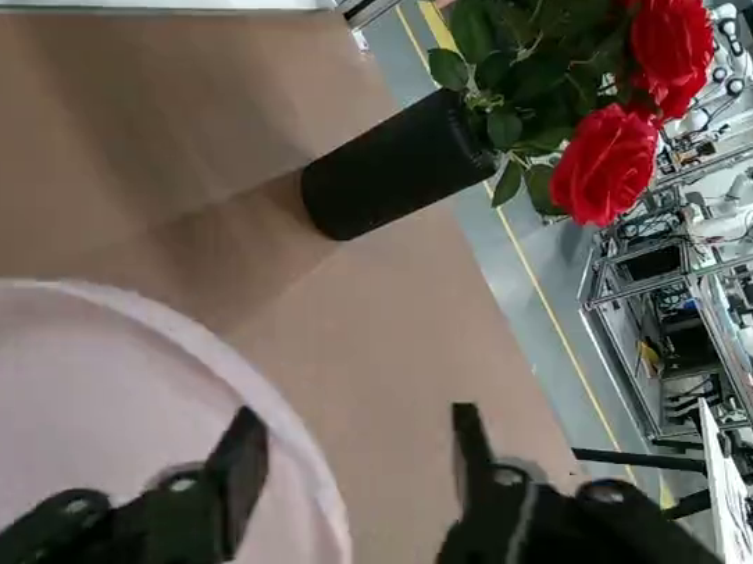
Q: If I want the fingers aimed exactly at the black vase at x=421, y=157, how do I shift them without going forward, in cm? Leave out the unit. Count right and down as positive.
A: 3.3, -8.4
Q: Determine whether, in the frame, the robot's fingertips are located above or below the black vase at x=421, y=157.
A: below
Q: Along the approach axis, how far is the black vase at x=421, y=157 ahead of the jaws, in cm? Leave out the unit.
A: 34.7
